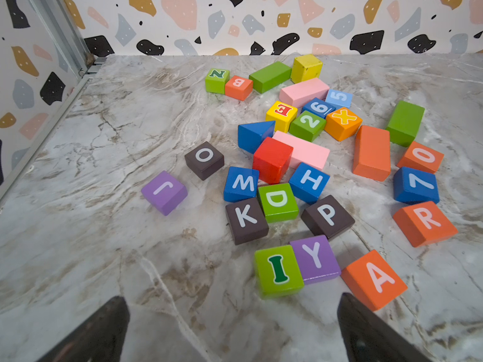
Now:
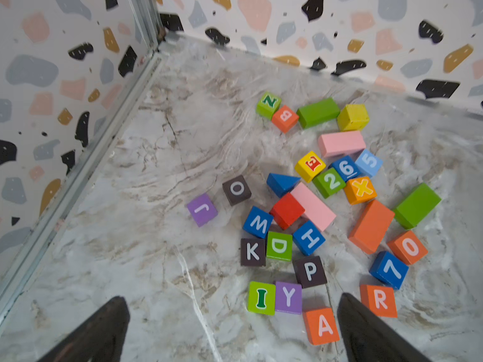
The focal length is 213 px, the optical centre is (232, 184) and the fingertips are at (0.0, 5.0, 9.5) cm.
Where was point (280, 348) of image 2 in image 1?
[332, 340]
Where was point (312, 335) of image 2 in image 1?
[369, 296]
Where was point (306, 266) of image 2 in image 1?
[320, 211]
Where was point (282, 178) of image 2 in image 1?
[256, 125]
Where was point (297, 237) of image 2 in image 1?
[296, 183]
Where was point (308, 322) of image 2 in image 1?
[355, 280]
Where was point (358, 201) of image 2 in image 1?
[345, 132]
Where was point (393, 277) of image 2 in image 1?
[425, 189]
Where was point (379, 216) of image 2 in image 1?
[374, 137]
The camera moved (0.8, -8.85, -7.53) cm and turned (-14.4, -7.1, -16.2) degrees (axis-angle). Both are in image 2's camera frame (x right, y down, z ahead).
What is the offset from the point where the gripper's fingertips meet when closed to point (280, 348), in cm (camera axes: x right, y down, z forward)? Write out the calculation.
Match in image 1: (332, 340)
Lens distortion: small, but non-square pixels can throw off triangulation
Estimated depth: about 23.0 cm
Right of the camera: about 5.2 cm
Down from the camera: about 16.5 cm
Offset = (right, down, depth) - fingertips = (5.2, 16.5, 23.0) - (0.0, 5.0, 9.5) = (5.2, 11.5, 13.5) cm
Between the fingers? no
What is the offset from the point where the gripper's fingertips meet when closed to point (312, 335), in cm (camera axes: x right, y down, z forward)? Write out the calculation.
Match in image 1: (369, 296)
Lens distortion: small, but non-square pixels can throw off triangulation
Estimated depth: about 22.2 cm
Right of the camera: about 8.3 cm
Down from the camera: about 14.7 cm
Offset = (right, down, depth) - fingertips = (8.3, 14.7, 22.2) - (0.0, 5.0, 9.5) = (8.3, 9.7, 12.7) cm
Between the fingers? no
